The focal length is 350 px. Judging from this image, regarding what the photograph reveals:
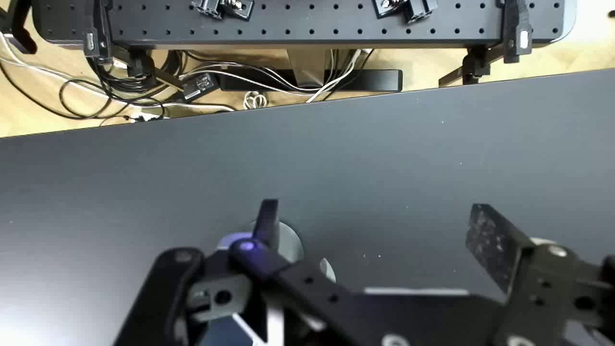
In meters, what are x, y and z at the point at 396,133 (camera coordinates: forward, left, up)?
(0.453, -0.111, 0.053)

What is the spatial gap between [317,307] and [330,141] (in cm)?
38.3

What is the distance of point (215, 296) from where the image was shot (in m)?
0.11

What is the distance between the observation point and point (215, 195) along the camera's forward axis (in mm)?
468

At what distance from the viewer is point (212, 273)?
110 mm

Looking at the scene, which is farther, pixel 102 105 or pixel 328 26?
pixel 102 105

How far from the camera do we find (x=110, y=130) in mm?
464

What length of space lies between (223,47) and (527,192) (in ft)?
1.46

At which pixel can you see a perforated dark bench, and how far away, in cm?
(308, 24), 44.2 cm

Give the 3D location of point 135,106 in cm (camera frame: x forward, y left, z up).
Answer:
(122.8, 60.5, 23.7)

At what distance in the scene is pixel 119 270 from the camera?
0.48 meters

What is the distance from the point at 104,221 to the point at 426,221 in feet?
1.42

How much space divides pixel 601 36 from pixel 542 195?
42.24 inches

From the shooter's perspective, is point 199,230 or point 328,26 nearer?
point 328,26

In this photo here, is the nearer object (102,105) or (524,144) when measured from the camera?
(524,144)

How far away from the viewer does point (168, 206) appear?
1.548 ft

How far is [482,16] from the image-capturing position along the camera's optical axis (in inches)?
17.20

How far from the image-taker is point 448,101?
0.45 metres
